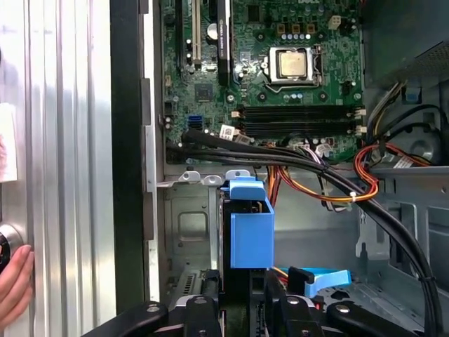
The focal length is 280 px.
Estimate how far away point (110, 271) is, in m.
0.346
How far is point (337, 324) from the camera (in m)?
0.100
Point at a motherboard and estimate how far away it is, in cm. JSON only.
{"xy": [259, 71], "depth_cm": 33.7}
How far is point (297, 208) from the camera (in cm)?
35.3
